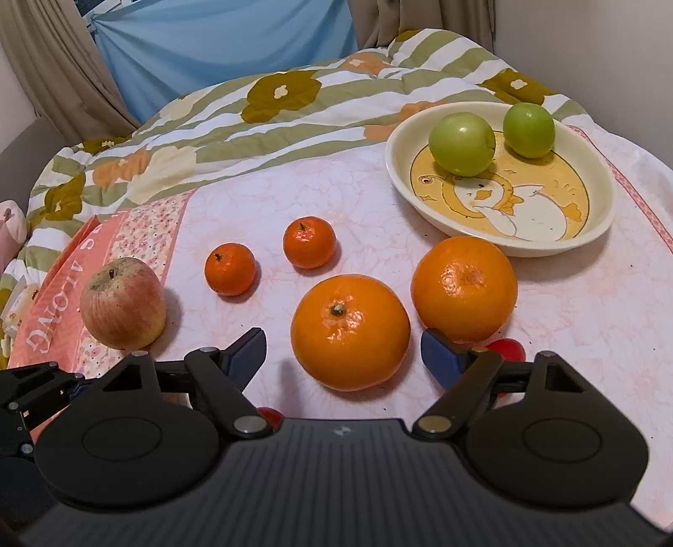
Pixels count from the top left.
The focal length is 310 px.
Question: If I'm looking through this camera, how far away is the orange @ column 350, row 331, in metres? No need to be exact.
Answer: 0.12m

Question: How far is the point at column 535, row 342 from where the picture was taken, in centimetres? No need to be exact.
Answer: 15cm

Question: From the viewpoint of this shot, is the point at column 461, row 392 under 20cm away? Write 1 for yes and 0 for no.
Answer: 1

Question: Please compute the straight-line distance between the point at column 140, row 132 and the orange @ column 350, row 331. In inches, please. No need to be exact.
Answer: 53in

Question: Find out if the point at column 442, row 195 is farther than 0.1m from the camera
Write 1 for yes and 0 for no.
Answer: 1

